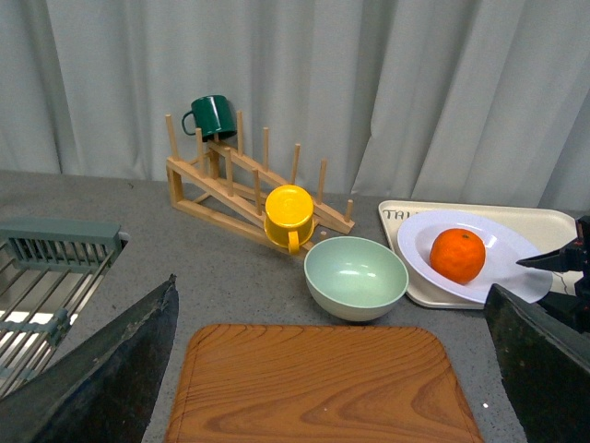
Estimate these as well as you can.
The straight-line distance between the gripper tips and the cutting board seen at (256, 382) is 13 inches.
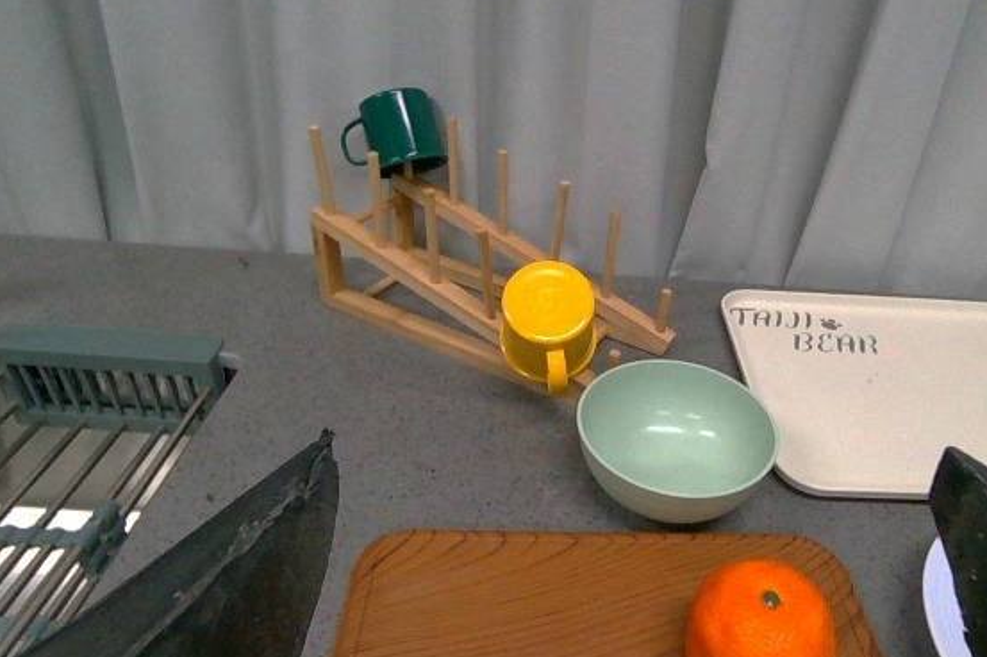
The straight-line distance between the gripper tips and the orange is 11 inches.
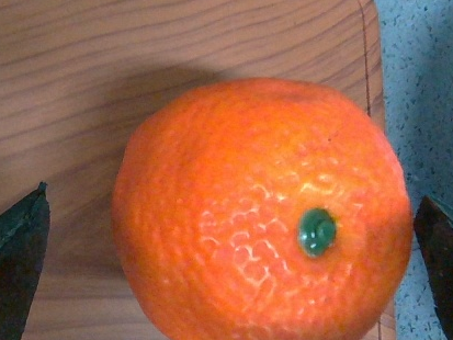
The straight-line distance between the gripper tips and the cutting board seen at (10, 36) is 4 inches.
